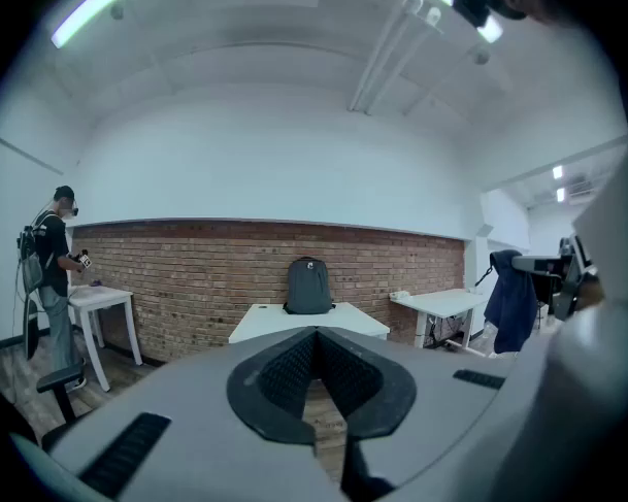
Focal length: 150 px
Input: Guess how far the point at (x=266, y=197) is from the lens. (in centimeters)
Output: 109.7 cm.
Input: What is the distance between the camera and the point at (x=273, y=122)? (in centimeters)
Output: 113.1 cm.
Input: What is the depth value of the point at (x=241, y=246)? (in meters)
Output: 1.181 m.
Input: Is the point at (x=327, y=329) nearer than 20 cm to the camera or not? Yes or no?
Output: Yes.
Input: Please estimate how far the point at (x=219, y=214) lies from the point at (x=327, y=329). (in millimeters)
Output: 1210 mm.
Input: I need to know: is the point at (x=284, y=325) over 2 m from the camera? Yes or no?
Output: No.
